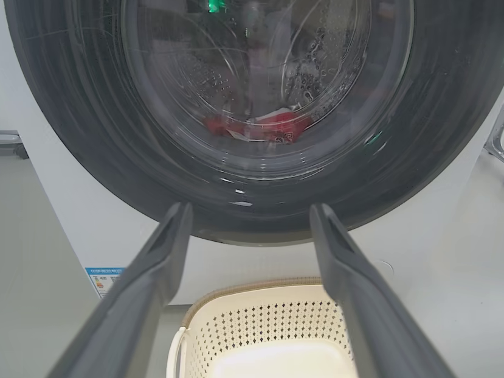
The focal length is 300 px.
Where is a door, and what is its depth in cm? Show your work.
Pixel: (50, 100)
Edges: (34, 97), (497, 97)
Span in pixels = 497 - 34 = 463 px
Physical span ≈ 46.3 cm
Distance from the camera = focal length · physical span / span in pixels = 300 · 46.3 / 463 = 30.0 cm
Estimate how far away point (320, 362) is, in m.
0.450
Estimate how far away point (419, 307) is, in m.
0.600
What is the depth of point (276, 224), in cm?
38.8
